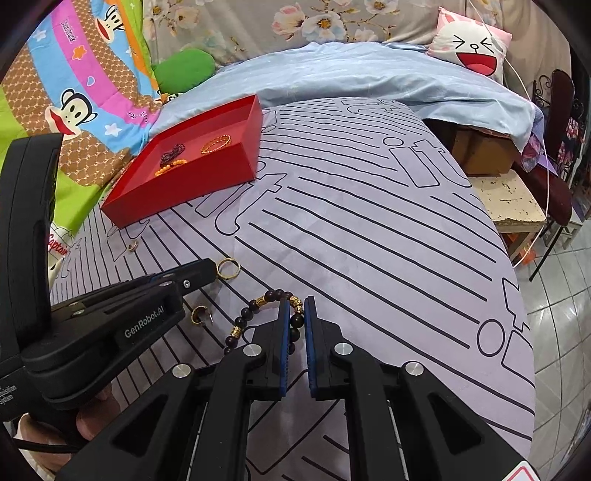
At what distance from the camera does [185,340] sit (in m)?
0.155

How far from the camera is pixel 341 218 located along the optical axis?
0.190 meters

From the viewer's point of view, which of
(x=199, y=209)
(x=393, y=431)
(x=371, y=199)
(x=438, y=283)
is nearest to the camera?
(x=393, y=431)

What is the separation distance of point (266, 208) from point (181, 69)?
1174 millimetres

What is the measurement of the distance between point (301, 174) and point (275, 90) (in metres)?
0.347

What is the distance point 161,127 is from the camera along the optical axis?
1.641ft

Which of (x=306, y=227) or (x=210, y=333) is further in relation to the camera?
(x=306, y=227)

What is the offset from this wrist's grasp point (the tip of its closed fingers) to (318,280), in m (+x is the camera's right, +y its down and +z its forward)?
(0.015, -0.014, 0.032)

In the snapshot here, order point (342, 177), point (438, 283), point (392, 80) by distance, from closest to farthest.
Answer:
point (438, 283) < point (342, 177) < point (392, 80)

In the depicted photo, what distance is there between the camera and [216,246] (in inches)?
8.09

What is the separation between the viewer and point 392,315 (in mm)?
134

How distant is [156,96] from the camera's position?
0.674 m

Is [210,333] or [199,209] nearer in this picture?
[210,333]

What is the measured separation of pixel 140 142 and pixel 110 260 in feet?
1.503

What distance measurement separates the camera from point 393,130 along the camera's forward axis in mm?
266

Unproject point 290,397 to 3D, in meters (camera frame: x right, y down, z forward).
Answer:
(-0.004, 0.089, 0.117)

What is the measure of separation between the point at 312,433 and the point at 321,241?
13.9 cm

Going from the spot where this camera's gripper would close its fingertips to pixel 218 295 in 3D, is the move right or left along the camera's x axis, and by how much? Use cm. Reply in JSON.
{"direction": "left", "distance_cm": 6.4}

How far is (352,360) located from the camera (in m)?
0.072

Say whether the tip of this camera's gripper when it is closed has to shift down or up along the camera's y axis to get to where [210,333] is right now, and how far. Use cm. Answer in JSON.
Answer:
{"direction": "down", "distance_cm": 2.7}

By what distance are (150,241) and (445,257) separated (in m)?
0.305

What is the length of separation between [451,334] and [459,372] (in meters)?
0.027

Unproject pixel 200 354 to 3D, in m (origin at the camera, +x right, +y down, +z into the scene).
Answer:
(-0.071, 0.078, 0.146)

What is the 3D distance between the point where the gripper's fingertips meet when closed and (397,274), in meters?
0.074

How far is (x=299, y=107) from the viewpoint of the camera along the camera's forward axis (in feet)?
1.244

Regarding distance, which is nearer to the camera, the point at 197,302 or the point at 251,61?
the point at 197,302

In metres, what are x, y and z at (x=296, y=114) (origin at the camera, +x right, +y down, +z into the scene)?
(-0.001, -0.239, 0.358)
